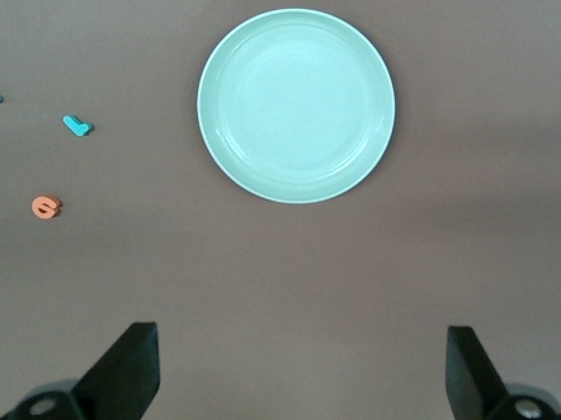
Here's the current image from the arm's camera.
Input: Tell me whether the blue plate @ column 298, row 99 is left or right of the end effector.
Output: The blue plate lies to the gripper's left.
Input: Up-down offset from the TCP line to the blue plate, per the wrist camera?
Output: Measured in the wrist cam image, the blue plate's vertical distance from the end effector's aim line is 80 mm up.
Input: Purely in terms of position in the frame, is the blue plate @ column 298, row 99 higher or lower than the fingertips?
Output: The blue plate @ column 298, row 99 is higher in the frame.
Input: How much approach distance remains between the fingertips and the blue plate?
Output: Depth-wise, along the approach, the blue plate lies in front of the fingers by 359 mm.
